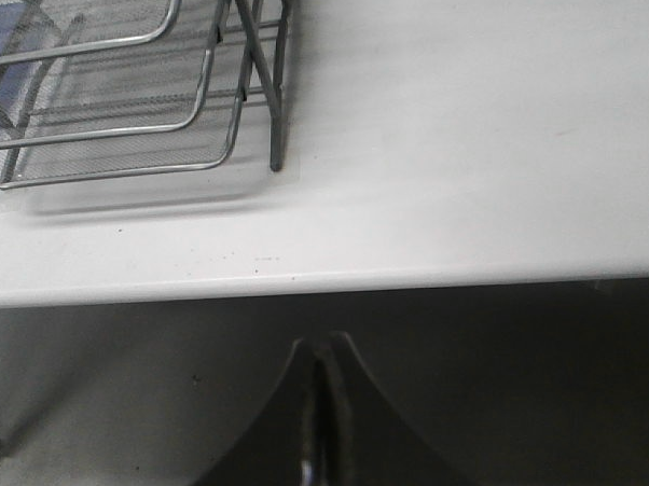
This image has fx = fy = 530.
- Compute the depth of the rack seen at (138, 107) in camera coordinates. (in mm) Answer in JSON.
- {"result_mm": 543}
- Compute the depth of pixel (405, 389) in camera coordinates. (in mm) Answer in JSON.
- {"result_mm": 1105}
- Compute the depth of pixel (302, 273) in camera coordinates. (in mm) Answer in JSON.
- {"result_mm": 418}
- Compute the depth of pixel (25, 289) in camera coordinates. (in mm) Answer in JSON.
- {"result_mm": 462}
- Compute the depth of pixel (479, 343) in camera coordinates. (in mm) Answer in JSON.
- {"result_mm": 1120}
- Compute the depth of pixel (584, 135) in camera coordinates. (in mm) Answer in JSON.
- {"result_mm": 436}
